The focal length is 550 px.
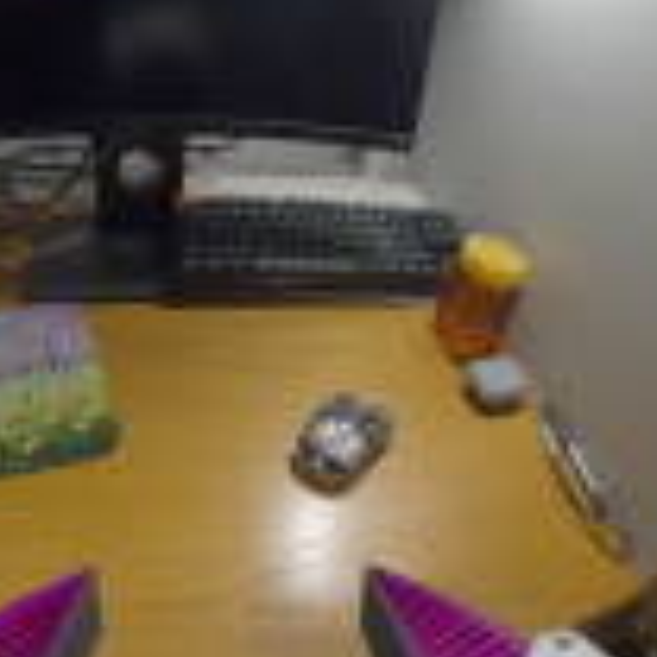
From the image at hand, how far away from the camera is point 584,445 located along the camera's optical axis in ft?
1.648

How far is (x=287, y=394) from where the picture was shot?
1.636 feet

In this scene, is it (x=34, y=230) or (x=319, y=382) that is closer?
(x=319, y=382)

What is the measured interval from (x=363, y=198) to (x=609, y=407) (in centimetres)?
42.2

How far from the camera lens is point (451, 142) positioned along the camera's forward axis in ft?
2.333

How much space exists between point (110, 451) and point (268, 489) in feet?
0.423

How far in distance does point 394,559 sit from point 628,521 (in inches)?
9.34

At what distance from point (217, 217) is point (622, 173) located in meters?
0.426

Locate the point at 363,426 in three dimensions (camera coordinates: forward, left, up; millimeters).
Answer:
(445, -30, -78)

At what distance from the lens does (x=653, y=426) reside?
1.370ft

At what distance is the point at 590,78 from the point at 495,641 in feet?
1.717

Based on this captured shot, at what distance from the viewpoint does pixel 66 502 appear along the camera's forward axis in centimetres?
35.8

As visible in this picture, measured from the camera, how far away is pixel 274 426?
466 millimetres

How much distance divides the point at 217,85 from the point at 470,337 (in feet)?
1.181

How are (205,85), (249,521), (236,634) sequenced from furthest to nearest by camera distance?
(205,85) > (249,521) > (236,634)

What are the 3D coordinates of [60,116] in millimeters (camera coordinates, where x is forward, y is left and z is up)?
(437, 236, 200)

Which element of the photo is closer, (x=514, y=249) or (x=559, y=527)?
(x=559, y=527)

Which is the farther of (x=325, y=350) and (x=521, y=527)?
(x=325, y=350)

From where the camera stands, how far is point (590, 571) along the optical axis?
0.409 m

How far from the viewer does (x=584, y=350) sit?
507mm

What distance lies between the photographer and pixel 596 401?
488 mm

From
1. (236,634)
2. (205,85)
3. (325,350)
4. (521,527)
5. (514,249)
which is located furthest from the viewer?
(514,249)

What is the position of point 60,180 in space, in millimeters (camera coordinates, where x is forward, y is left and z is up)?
(682, 361, 213)
